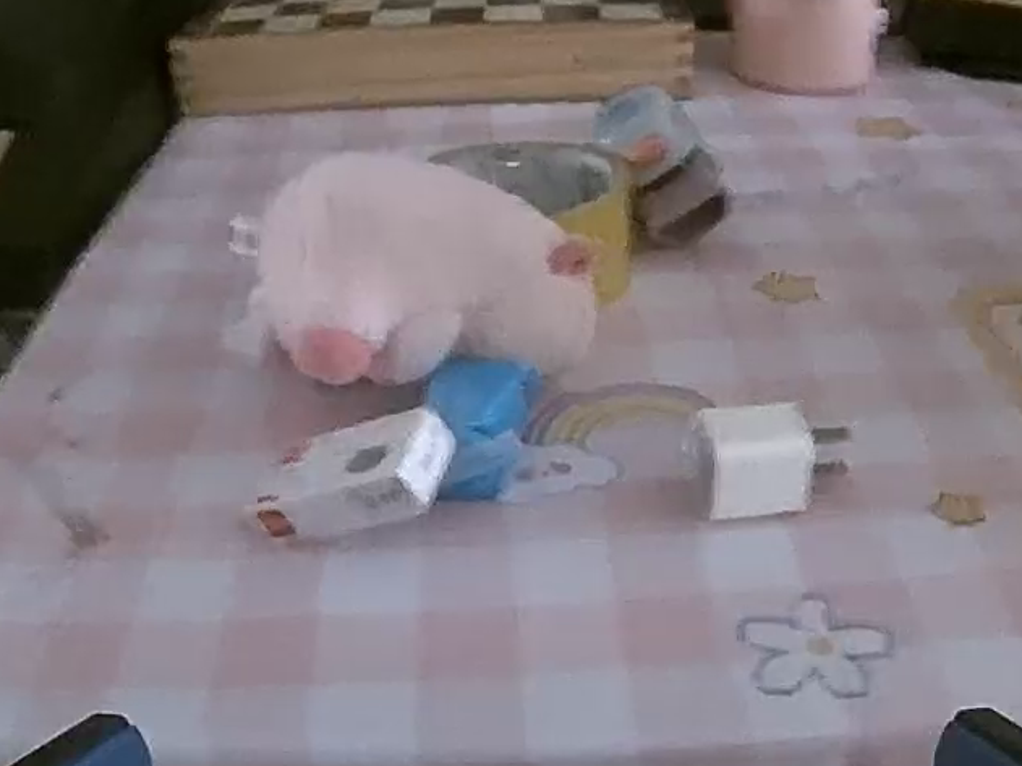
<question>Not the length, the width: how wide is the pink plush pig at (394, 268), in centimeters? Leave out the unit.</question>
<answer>6.9</answer>
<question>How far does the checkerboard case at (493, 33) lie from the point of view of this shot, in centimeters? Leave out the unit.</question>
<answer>63.4</answer>
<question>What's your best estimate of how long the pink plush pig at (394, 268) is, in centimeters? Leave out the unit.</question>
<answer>10.6</answer>
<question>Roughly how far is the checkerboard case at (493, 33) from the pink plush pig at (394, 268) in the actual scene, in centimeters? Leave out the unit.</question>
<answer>32.0</answer>
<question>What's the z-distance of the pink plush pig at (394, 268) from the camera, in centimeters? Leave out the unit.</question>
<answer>36.0</answer>
